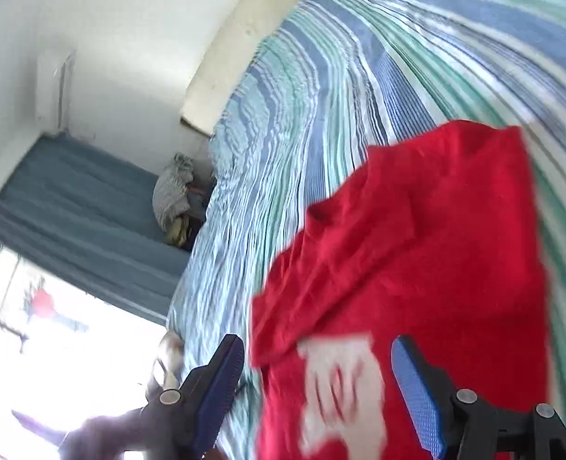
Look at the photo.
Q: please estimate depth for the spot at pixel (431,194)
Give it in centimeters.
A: Approximately 22 cm.
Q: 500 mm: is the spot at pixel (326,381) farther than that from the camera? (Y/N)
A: N
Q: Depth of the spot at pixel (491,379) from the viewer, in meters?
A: Roughly 0.12 m from the viewpoint.
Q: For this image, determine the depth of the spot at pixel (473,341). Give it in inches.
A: It's roughly 6 in from the lens.
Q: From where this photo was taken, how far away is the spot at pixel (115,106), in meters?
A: Roughly 1.83 m from the viewpoint.
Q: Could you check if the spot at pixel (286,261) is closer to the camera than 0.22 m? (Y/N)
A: N
